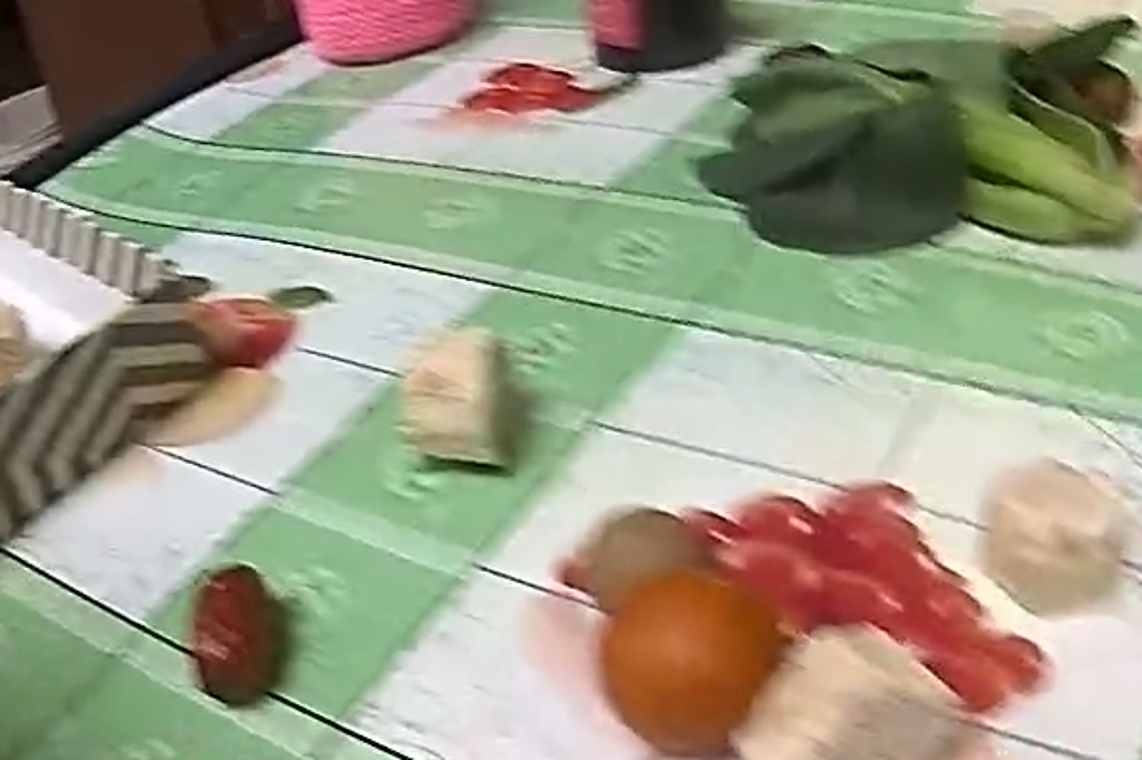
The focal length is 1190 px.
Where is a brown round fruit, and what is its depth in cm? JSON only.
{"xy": [694, 651], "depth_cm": 18.3}
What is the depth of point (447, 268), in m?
0.331
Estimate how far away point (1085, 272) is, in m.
0.306
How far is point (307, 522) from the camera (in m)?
0.252
